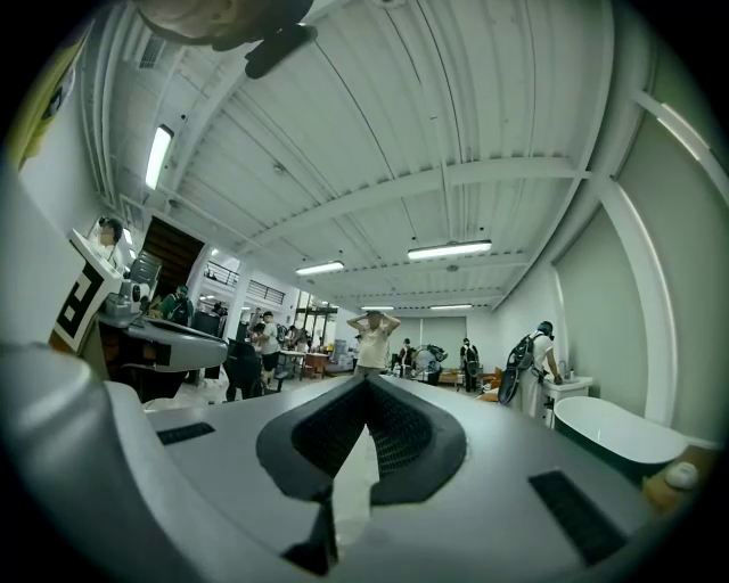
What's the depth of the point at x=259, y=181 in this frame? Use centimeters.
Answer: 178.0 centimeters
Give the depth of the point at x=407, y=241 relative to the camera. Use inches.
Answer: 108.8 inches
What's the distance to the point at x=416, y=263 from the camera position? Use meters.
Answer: 3.369 meters
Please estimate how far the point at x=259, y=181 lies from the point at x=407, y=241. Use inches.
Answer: 92.6 inches
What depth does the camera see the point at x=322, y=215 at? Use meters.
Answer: 2.112 meters
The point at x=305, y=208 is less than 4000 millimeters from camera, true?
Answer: yep
